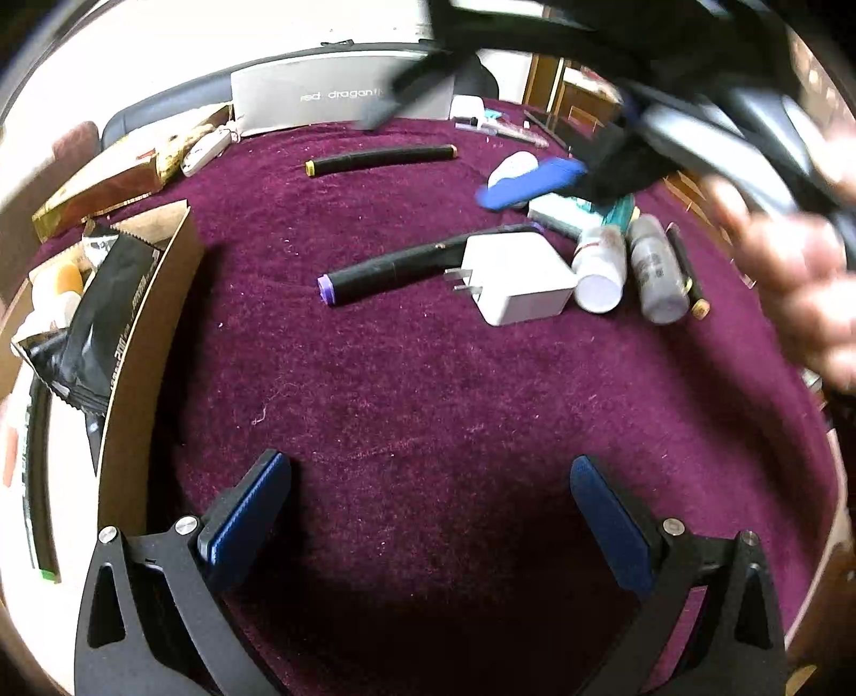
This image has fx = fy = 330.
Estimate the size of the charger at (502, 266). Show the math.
Real size ≈ 5.8 cm
Endpoints: (473, 236), (550, 316)
Size in the image = √((550 - 473)² + (316 - 236)²) = 111 px
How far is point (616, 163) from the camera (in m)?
0.12
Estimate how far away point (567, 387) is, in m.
0.15
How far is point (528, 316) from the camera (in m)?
0.16
